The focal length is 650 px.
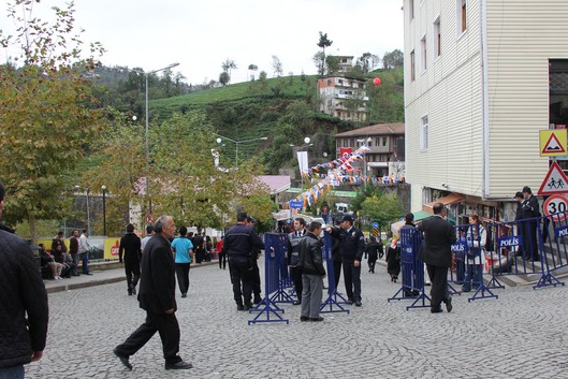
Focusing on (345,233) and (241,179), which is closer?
(345,233)

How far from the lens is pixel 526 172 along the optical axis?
18735mm

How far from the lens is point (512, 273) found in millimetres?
14318

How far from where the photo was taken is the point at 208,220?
130 ft

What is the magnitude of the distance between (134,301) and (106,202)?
788 inches

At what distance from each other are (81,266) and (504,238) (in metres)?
17.1

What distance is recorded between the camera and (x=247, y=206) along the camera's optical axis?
149ft

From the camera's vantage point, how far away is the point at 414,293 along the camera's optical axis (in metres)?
13.8

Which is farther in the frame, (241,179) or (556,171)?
(241,179)

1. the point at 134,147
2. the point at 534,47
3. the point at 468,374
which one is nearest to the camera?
the point at 468,374

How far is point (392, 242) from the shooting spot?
21146 millimetres

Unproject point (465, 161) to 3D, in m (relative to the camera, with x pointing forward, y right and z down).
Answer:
(21.05, 5.92, -0.91)

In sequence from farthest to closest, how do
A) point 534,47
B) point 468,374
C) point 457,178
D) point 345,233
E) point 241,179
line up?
point 241,179 > point 457,178 > point 534,47 > point 345,233 > point 468,374

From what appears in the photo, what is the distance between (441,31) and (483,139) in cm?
772

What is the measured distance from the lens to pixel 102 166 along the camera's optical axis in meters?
34.6

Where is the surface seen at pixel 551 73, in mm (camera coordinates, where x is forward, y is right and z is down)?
(18822, 7798, -3379)

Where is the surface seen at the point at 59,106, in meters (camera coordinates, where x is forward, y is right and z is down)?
(19.04, -6.55, -2.41)

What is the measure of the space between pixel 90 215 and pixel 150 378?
98.2 ft

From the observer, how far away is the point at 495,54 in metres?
18.7

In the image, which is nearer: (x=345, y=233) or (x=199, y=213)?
(x=345, y=233)

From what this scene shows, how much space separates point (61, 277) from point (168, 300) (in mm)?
15819

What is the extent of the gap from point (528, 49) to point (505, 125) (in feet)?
7.35

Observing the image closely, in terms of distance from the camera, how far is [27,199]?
18444 mm
